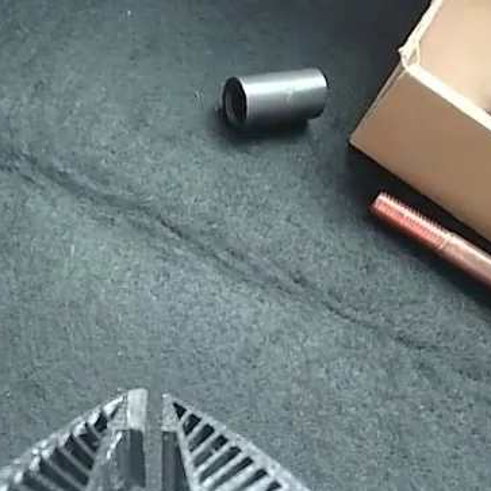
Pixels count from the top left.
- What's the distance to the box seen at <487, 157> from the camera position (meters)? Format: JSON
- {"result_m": 0.211}
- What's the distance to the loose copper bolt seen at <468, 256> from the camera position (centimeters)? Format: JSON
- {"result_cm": 22.7}
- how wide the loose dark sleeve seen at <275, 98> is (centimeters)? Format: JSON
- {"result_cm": 1.9}
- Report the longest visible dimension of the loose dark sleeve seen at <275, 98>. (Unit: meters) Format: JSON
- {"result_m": 0.039}
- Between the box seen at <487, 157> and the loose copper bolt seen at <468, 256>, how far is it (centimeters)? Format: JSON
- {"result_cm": 3.6}
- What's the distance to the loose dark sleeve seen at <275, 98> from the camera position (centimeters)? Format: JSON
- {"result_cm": 22.2}
